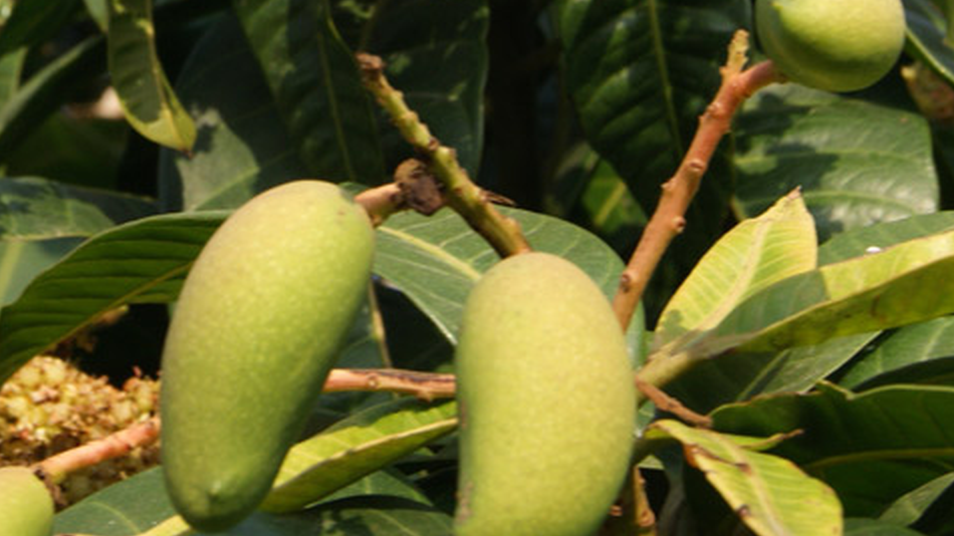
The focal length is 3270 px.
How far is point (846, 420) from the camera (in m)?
0.729
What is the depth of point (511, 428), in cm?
62.0
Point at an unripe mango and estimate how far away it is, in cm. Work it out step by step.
Location: (258, 344)
Edges: (187, 522), (322, 181)
Span in pixels = sqrt((322 - 187)^2 + (522 - 181)^2) = 367 px
Actual span: about 7.1 cm
Distance from the camera = focal length * actual span / span in pixels = 3270 * 7.1 / 367 = 63.3 cm
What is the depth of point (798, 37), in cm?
71.7
